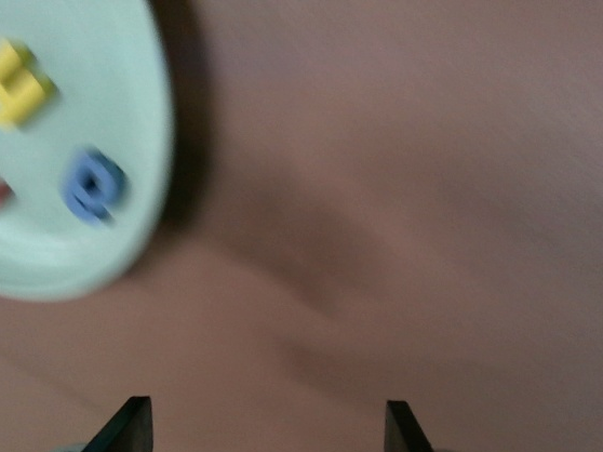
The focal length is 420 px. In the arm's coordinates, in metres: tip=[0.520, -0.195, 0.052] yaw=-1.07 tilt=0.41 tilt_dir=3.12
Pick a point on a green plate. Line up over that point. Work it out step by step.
Green plate: pixel (108, 130)
Going straight down, the gripper lands at: (300, 334)
Error right in the image ~ -0.086 m
Error up in the image ~ 0.102 m
Image right, in the arm's axes = (cos(yaw), sin(yaw)) = (cos(-1.07), sin(-1.07)) = (0.480, -0.877)
Image up, in the arm's axes = (-sin(yaw), cos(yaw)) = (0.877, 0.480)
Move = error right * image right + error up * image up = -0.086 * (0.480, -0.877) + 0.102 * (0.877, 0.480) = (0.048, 0.124) m
Target = tip + move = (0.520, -0.195) + (0.048, 0.124) = (0.568, -0.071) m
Distance to move = sqrt(0.048**2 + 0.124**2) = 0.133 m
Lined up to begin with (within 0.02 m)? 0.133 >= 0.02, so no
